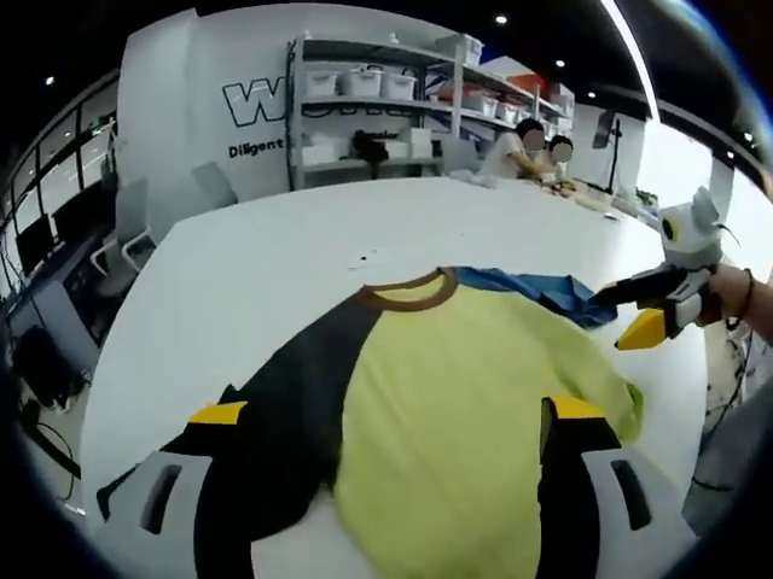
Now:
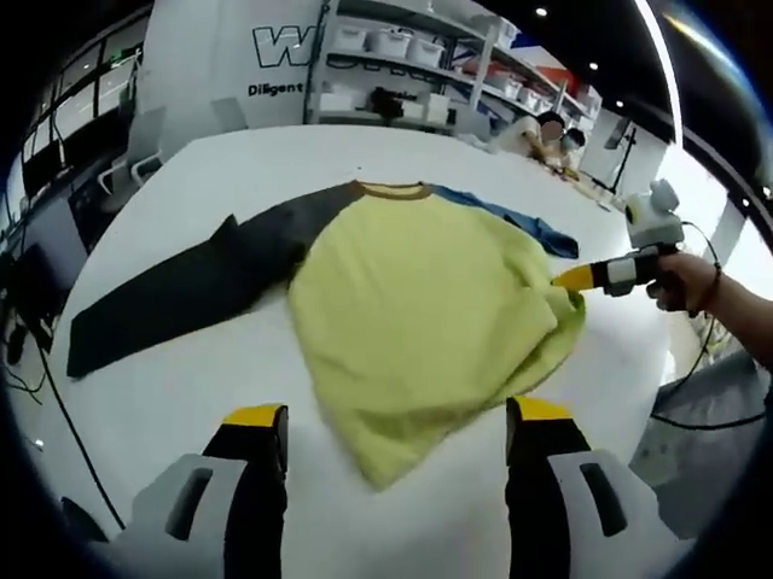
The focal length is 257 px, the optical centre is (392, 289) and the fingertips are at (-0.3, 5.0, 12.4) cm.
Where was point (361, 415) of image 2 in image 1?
out of view
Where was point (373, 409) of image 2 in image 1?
out of view
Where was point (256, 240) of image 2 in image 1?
[272, 420]
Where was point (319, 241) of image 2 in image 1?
[347, 410]
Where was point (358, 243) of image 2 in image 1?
[390, 399]
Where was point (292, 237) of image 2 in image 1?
[315, 413]
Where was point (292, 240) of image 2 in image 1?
[317, 421]
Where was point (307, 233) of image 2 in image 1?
[331, 402]
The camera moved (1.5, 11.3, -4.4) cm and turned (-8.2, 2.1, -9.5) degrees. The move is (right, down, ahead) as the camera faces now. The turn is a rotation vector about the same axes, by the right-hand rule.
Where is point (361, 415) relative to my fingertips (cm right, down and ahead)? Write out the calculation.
In image 1: out of view, so can't triangulate
Estimated depth ≈ 13.9 cm
Right of the camera ≈ -1.8 cm
Down from the camera ≈ 7.5 cm
Offset = (right, down, depth) − fingertips = (-1.8, 7.5, 13.9) − (-0.3, 5.0, 12.4) = (-1.5, 2.5, 1.5) cm
Between the fingers? no
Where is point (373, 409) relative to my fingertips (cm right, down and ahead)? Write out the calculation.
In image 1: out of view, so can't triangulate
Estimated depth ≈ 14.3 cm
Right of the camera ≈ -1.1 cm
Down from the camera ≈ 7.3 cm
Offset = (right, down, depth) − fingertips = (-1.1, 7.3, 14.3) − (-0.3, 5.0, 12.4) = (-0.8, 2.3, 1.9) cm
Between the fingers? no
